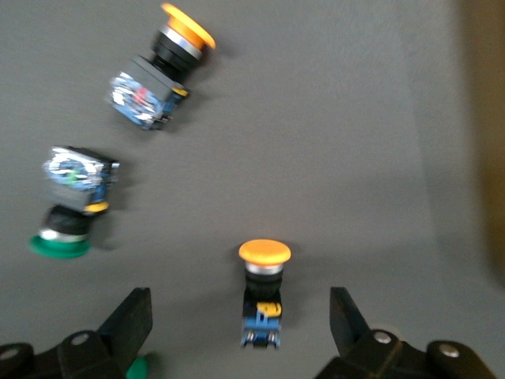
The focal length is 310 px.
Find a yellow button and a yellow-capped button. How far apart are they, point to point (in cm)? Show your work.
Yellow button: at (256, 252), depth ≈ 22.6 cm
Yellow-capped button: at (181, 23), depth ≈ 19.3 cm
Gap in the image plane ≈ 15.9 cm
Depth gap = 22.6 − 19.3 = 3.3 cm
Straight-line distance = √(gap in the image plane² + depth gap²) = √(15.9² + 3.3²) = 16.2 cm
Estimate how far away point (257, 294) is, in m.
0.227
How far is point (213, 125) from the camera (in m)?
0.233
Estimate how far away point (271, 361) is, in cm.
26.9
